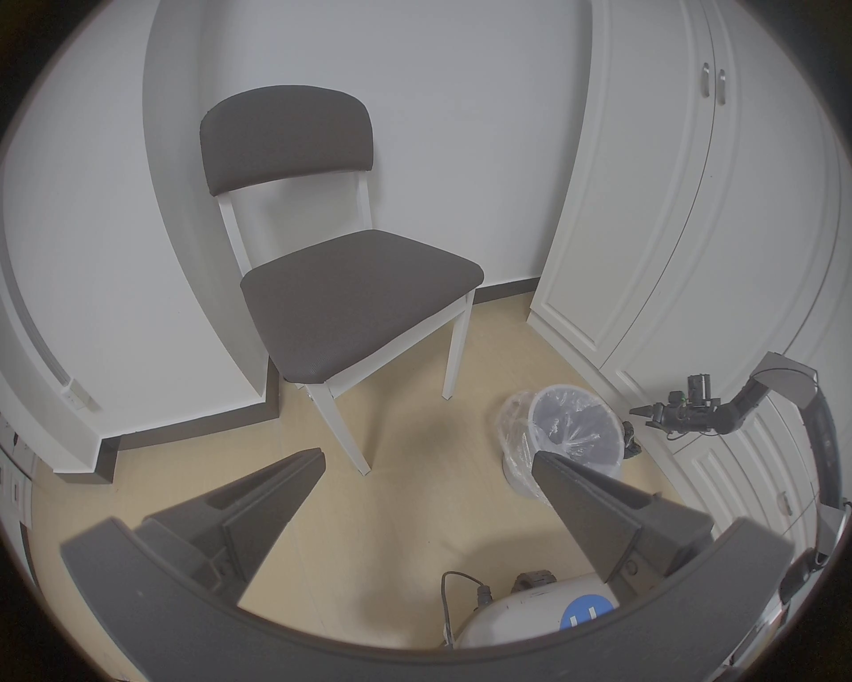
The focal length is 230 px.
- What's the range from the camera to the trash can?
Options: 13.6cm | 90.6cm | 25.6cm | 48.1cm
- 48.1cm
